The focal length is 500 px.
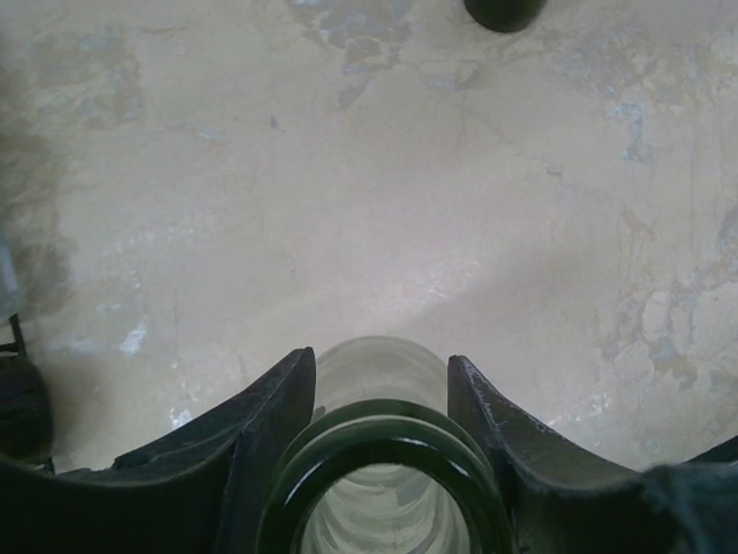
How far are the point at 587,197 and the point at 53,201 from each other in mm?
411

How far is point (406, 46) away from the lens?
0.406 metres

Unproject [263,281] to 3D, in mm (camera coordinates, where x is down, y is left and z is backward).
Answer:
(3, 78, -380)

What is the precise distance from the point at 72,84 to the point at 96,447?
268mm

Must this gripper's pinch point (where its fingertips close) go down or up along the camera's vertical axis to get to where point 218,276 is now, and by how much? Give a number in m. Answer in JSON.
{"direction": "up", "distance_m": 0.025}

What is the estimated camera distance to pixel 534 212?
39.5 cm

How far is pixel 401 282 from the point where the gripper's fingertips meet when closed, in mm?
238

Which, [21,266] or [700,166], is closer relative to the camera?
[21,266]

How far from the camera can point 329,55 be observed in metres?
0.402

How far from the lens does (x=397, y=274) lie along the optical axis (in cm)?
38.4

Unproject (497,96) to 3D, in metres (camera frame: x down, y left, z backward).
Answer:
(-0.149, -0.107, -0.404)

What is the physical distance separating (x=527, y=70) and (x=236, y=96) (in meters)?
0.238

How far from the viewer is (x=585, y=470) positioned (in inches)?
2.58

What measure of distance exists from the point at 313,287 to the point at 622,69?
32.2 cm

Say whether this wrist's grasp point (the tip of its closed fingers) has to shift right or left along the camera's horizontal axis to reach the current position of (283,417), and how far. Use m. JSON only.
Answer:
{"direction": "left", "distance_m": 0.023}

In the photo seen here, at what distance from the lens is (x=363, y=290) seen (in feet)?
1.253

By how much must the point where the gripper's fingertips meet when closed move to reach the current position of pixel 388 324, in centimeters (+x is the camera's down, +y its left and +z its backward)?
(1.1, -1.1, -23.2)

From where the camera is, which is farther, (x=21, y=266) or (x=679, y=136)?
(x=679, y=136)

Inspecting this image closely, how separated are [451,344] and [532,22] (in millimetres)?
281

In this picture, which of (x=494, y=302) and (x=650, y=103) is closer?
(x=494, y=302)

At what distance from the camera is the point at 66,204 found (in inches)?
14.96

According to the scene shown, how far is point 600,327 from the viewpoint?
0.386 m

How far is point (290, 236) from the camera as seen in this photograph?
0.384 metres

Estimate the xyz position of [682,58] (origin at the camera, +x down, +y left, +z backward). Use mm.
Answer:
(-193, -277, -416)

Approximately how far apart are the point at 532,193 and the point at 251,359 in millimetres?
255
